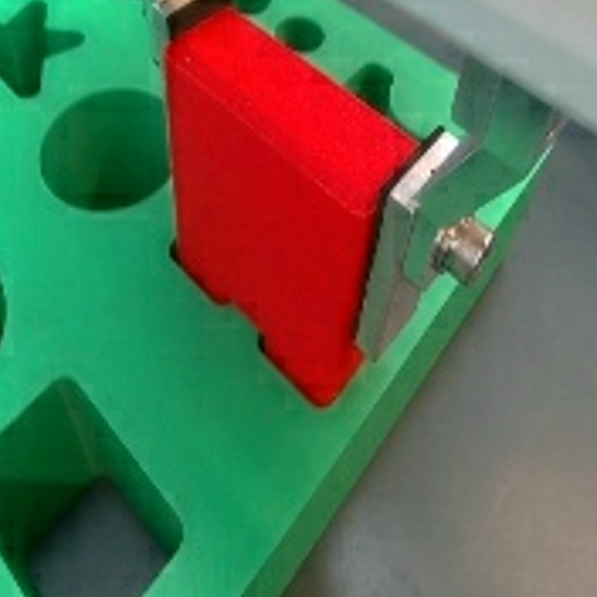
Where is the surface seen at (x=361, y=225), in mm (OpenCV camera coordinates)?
(13, -11, 113)

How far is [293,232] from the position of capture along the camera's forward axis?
0.13 m

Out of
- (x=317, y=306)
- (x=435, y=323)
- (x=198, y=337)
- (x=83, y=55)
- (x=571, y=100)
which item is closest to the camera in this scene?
(x=571, y=100)

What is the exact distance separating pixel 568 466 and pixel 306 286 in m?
0.14

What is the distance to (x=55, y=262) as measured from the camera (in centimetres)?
16.7

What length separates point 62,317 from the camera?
158 mm

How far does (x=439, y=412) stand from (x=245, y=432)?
0.320 feet

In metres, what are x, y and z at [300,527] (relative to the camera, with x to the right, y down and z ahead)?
(0.000, 0.048, 0.145)

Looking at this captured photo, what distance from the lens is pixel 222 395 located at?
15.0cm

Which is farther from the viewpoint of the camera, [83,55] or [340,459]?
[83,55]

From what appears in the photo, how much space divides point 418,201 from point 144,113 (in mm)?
147

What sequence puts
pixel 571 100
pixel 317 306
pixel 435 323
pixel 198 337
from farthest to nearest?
pixel 435 323 > pixel 198 337 > pixel 317 306 > pixel 571 100

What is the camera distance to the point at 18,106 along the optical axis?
0.20 m

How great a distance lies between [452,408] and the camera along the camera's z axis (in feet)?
0.71

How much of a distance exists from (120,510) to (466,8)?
0.538ft

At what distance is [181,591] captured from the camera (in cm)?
12.4

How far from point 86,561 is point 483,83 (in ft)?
0.53

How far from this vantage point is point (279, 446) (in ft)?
0.47

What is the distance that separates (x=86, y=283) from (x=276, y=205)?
2.89 inches

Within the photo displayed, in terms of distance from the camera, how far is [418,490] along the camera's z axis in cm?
19.7

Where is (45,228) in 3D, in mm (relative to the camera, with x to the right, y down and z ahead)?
(-86, -18, 173)

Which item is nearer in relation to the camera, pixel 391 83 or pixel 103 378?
pixel 103 378

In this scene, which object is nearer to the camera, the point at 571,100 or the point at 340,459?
the point at 571,100
